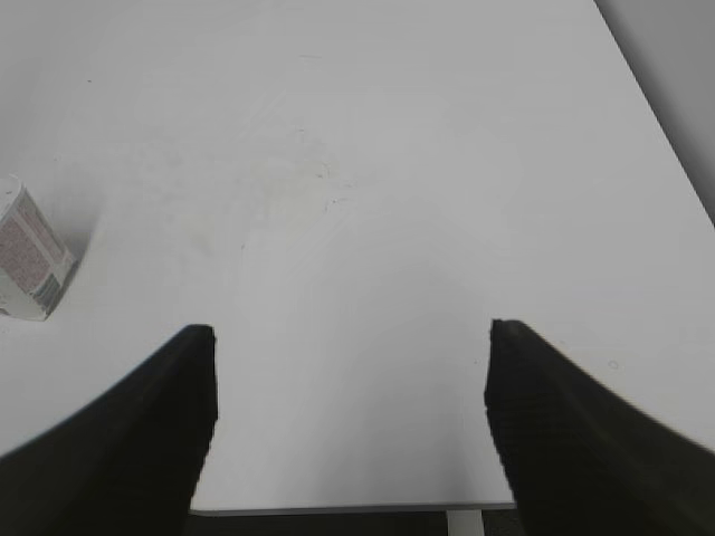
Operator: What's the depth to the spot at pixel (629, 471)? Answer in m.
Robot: 0.068 m
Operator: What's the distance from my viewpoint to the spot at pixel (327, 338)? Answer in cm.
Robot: 38.3 cm
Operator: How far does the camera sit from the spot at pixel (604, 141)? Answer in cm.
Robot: 49.8 cm
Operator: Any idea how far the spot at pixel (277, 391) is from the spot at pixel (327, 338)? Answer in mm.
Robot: 49 mm
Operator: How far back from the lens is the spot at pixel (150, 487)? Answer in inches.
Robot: 3.4 in
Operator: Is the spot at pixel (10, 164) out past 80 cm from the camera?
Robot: no
